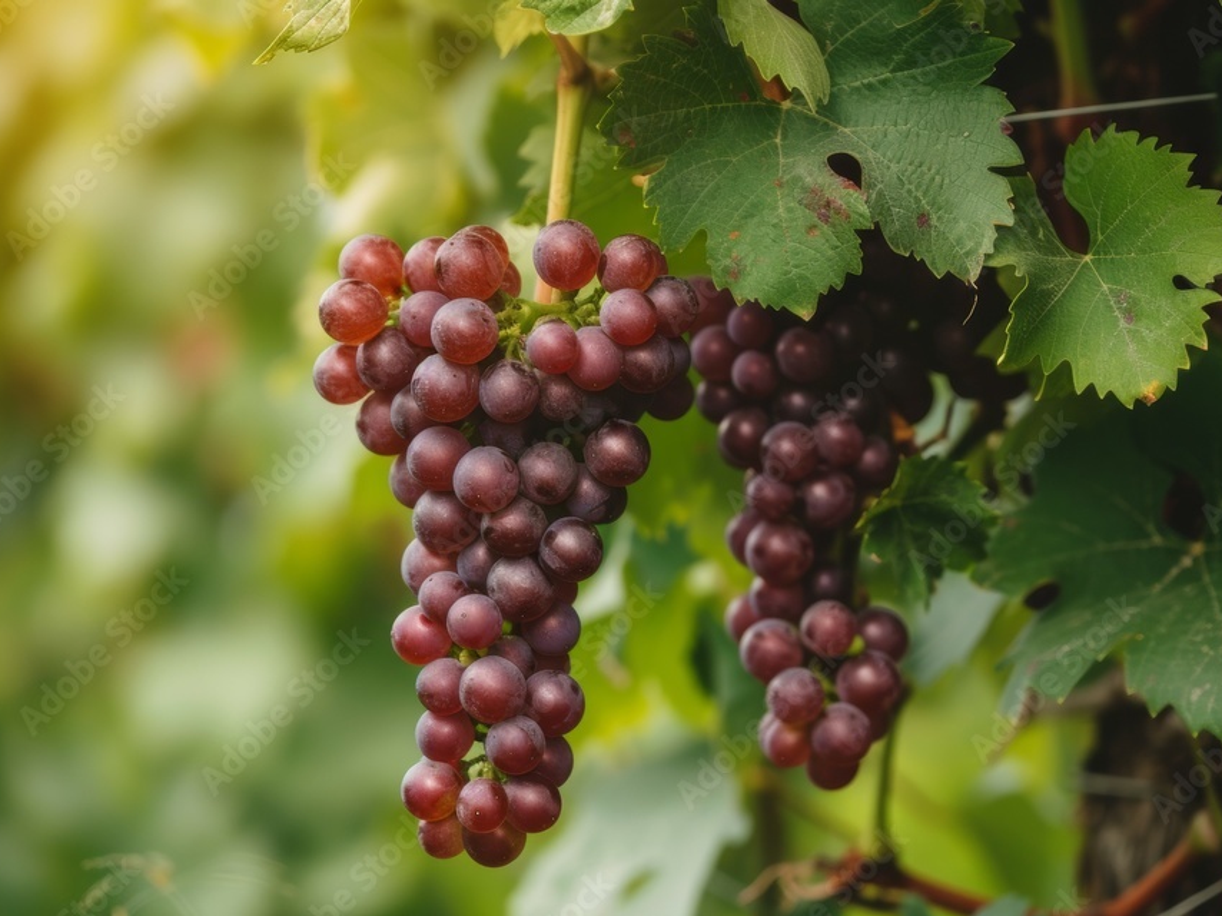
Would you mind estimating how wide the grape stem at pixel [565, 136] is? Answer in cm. 0.8 cm
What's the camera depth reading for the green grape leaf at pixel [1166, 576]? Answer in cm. 59.6 cm
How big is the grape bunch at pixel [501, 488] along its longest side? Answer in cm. 17.0 cm
